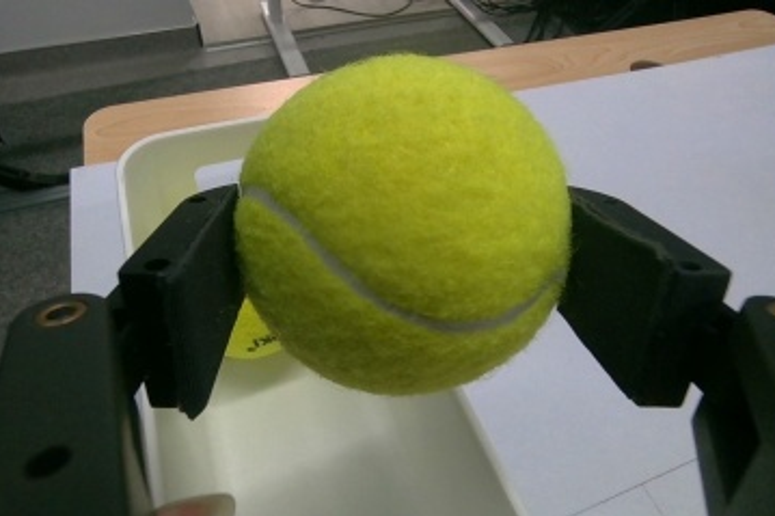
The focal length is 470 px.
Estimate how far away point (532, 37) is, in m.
1.813
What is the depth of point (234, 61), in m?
1.609
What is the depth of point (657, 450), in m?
0.236
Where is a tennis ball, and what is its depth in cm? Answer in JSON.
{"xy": [402, 208], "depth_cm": 7.9}
